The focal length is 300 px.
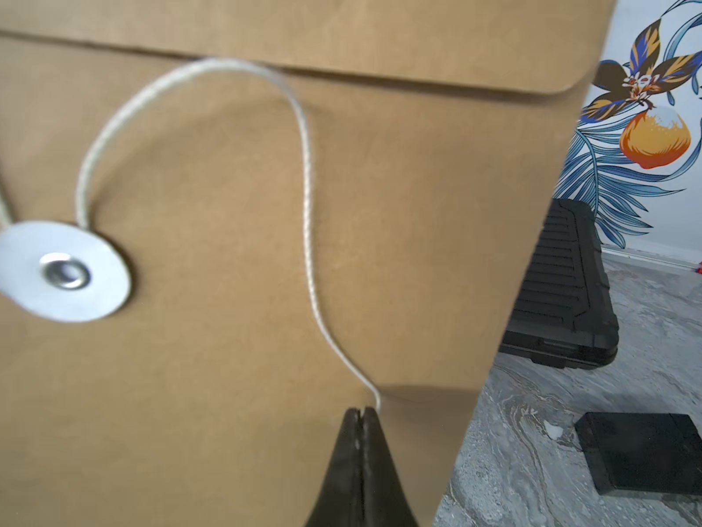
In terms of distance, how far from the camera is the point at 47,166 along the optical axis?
0.068 m

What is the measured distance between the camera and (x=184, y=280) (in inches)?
3.12

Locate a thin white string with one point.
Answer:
[305,137]

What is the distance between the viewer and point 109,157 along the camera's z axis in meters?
0.067

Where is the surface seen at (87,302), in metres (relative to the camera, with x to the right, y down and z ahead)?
(-0.071, 0.010, 0.082)

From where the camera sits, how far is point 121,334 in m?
0.093

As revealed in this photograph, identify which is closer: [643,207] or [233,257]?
[233,257]

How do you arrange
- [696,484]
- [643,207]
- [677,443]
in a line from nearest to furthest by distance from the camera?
[696,484], [677,443], [643,207]

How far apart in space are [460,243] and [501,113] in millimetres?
28

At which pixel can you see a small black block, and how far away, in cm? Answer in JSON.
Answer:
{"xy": [653, 452], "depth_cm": 30.8}

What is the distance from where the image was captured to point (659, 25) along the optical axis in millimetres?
332

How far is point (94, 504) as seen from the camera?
0.444 ft

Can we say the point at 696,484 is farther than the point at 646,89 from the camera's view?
No

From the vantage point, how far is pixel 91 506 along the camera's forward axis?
0.448ft

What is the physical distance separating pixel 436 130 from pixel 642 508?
48.6 centimetres

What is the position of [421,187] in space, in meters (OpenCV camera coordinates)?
(0.016, -0.016, 0.064)

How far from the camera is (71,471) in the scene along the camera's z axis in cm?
12.4

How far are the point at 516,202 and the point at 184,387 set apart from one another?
0.110 metres

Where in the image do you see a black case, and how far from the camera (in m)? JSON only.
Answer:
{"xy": [566, 291], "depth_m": 0.405}

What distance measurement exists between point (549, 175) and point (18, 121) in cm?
11.2
